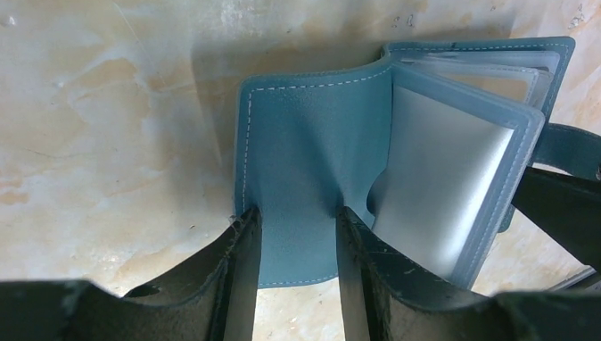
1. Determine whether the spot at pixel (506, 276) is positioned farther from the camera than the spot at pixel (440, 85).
yes
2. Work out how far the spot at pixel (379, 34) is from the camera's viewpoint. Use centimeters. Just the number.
14.1
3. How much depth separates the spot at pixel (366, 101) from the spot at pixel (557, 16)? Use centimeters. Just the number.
5.6
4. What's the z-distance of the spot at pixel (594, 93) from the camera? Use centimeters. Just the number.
24.5
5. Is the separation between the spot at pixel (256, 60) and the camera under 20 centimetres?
yes
